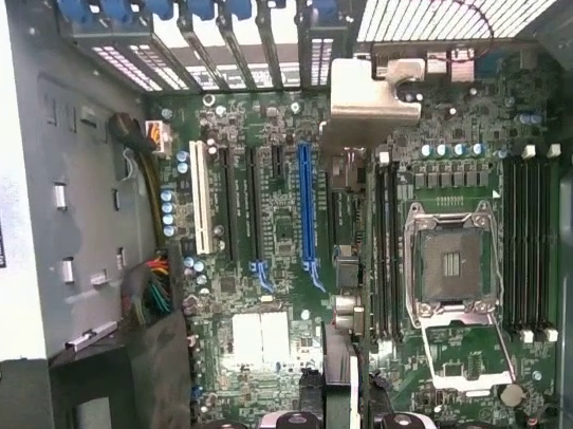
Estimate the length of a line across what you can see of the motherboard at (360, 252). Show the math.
Real span ~ 30.9 cm
Endpoints: (174, 273), (555, 232)
Span in pixels = sqrt((555 - 174)**2 + (273 - 232)**2) = 383 px
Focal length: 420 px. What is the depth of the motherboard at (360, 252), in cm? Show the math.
Distance from the camera = focal length * real span / span in pixels = 420 * 30.9 / 383 = 33.9 cm
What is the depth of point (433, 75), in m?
0.304
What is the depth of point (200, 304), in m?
0.337
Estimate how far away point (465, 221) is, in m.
0.336
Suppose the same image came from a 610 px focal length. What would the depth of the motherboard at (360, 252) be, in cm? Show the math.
Distance from the camera = focal length * real span / span in pixels = 610 * 30.9 / 383 = 49.2 cm
